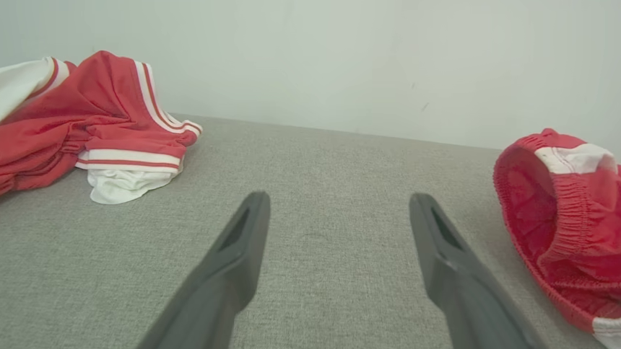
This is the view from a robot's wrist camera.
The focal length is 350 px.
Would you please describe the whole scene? Two dark gripper fingers reach in from the bottom over a plain grey-green surface, with a pale wall behind it. A crumpled piece of red and white cloth lies at the left, and another red and white piece with ribbed edges sits at the right, partly out of view. The area between the two is empty.
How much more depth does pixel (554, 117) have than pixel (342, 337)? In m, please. about 0.455 m
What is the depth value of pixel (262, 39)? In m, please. about 0.607 m
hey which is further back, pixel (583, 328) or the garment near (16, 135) the garment near (16, 135)
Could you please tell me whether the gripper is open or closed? It is open.
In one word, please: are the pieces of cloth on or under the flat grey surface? On
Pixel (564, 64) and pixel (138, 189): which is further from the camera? pixel (564, 64)
